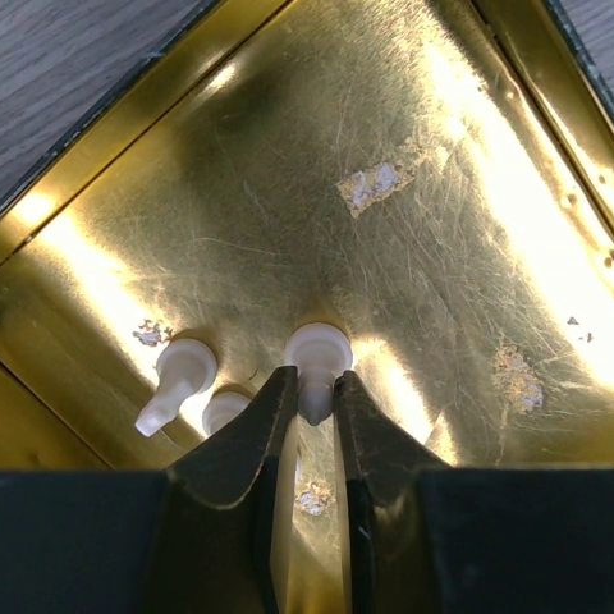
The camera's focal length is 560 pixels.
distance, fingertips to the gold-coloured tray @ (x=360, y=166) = 2.3 inches
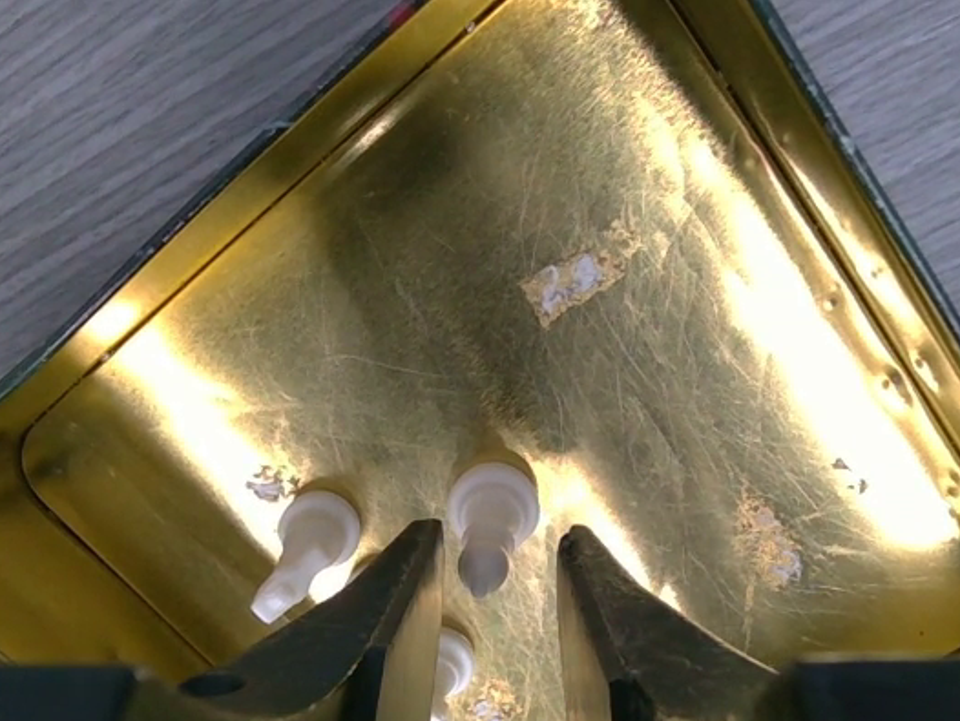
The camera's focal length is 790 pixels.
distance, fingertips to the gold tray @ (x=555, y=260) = 2.2 inches
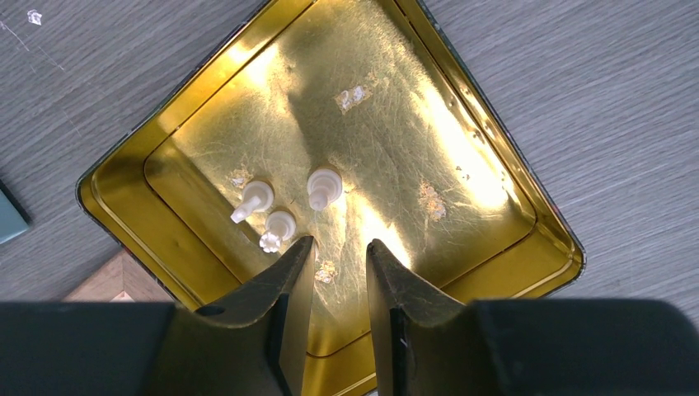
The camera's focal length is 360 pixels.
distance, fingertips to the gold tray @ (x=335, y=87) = 3.4 inches
